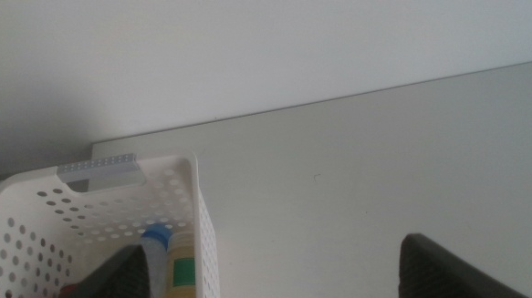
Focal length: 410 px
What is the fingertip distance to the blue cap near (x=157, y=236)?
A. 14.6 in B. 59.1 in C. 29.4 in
A. 14.6 in

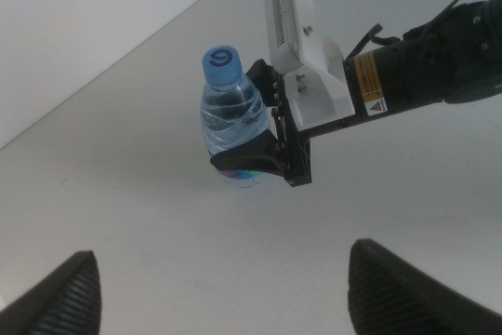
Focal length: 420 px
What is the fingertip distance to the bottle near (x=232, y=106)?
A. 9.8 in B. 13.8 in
A. 9.8 in

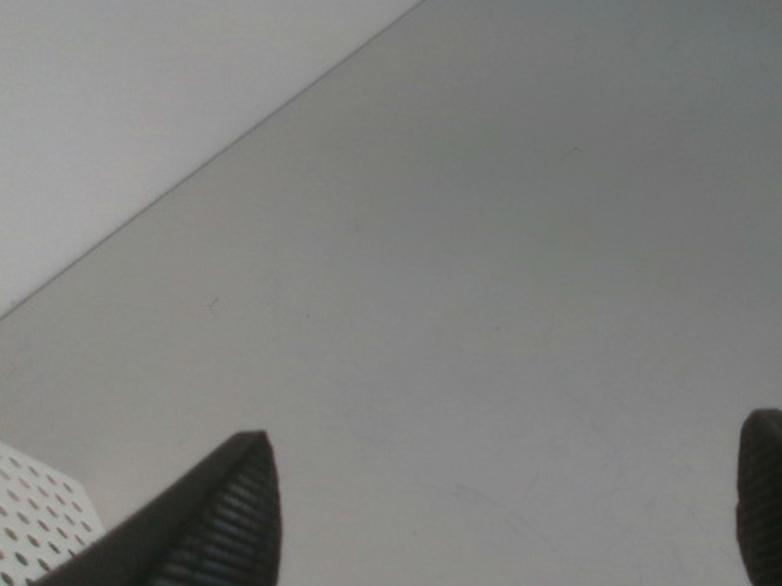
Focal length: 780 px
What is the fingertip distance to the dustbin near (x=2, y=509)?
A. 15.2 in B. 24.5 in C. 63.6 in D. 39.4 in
A. 15.2 in

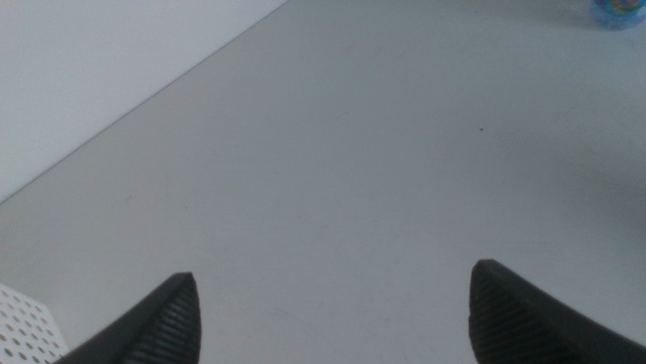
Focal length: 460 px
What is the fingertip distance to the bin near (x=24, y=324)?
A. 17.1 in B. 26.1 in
A. 17.1 in

